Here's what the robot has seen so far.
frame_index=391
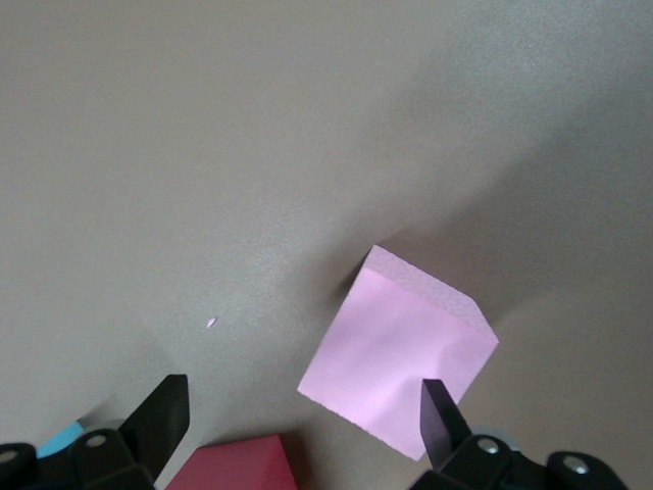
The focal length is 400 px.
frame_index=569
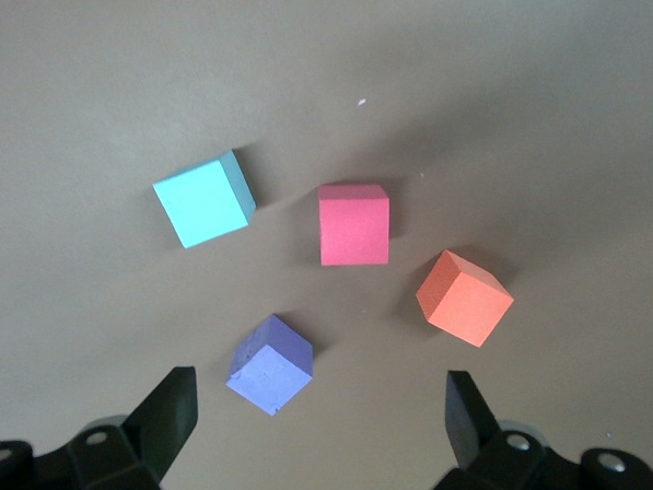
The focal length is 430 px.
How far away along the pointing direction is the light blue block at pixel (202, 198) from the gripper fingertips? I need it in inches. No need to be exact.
7 inches

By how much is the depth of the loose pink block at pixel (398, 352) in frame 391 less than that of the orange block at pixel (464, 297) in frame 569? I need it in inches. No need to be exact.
9 inches

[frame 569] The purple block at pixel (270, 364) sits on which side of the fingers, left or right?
left

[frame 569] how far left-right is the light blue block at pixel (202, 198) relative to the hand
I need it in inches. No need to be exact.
left 4 inches

